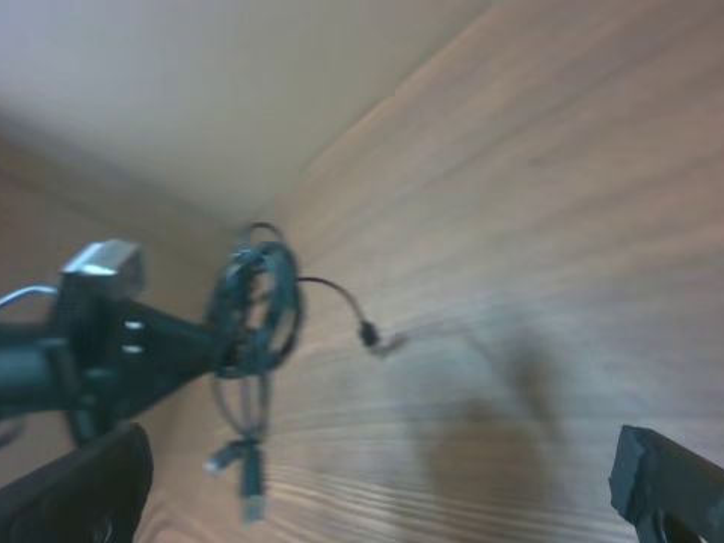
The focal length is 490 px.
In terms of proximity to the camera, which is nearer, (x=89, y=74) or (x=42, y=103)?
(x=89, y=74)

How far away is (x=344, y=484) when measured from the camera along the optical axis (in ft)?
1.280

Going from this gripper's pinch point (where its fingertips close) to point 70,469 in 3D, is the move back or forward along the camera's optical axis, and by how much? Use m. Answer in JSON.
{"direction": "back", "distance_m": 0.020}

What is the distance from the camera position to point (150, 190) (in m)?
1.050

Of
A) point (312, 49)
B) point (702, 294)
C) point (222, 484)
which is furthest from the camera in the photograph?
point (312, 49)

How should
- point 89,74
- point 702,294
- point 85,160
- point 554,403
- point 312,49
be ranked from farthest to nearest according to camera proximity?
point 85,160
point 89,74
point 312,49
point 554,403
point 702,294

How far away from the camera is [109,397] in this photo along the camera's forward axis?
0.295 meters

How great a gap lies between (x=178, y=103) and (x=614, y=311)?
771mm

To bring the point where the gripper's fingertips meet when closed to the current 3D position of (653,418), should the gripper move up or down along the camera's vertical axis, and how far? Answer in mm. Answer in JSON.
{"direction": "down", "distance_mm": 33}

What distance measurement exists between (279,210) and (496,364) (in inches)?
25.73

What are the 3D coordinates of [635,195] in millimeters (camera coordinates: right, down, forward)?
(159, -44, 274)

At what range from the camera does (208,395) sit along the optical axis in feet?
2.539

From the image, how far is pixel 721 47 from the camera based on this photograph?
10.40 inches

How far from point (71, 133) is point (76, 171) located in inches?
2.92

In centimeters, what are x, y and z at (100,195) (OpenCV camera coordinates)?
(-52.0, -15.2, 100.3)

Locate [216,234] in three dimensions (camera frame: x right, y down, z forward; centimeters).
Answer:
(-31.6, -8.1, 109.3)

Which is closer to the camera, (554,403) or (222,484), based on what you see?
(554,403)

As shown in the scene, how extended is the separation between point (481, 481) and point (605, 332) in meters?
0.112

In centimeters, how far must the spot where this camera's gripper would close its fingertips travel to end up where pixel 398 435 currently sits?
28.1

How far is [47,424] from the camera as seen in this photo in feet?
2.696

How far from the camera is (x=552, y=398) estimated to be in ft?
0.866

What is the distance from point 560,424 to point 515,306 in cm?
8.5

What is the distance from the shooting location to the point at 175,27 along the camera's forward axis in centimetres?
68.9

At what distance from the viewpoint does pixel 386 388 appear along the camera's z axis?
1.299 ft

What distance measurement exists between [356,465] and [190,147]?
2.352ft

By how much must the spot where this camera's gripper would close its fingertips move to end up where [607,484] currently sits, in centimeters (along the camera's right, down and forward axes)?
(10.9, 6.5, 12.6)
